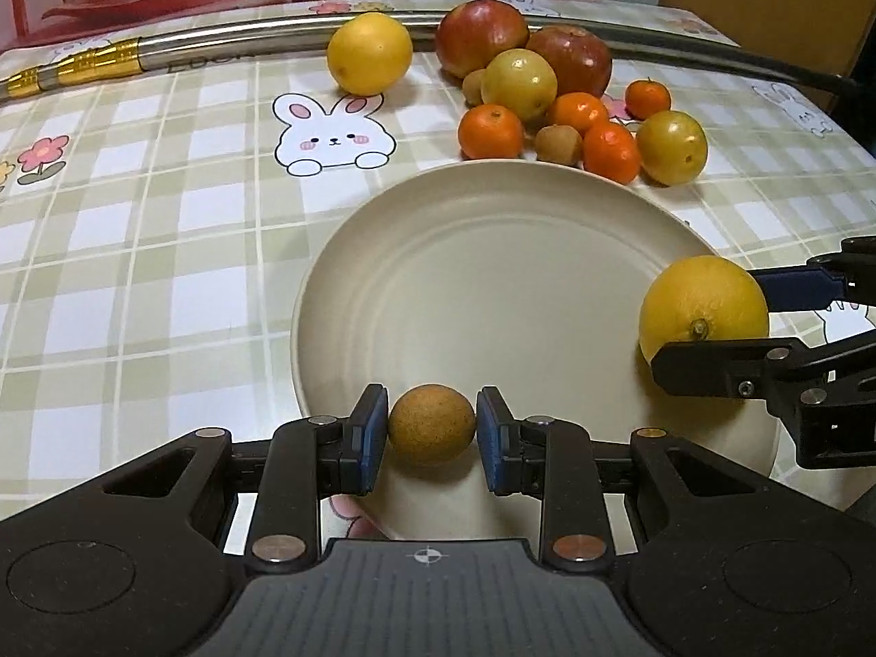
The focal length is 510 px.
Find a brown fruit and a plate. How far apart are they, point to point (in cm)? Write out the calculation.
Brown fruit: at (432, 424), depth ≈ 14.3 cm
Plate: at (473, 252), depth ≈ 23.3 cm
Gap across the image ≈ 5.7 cm
Depth gap = 23.3 - 14.3 = 9.0 cm
Distance = √(gap across the image² + depth gap²) = √(5.7² + 9.0²) = 10.7 cm
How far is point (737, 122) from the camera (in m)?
0.37
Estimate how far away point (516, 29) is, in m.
0.33
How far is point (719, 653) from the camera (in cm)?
3.7
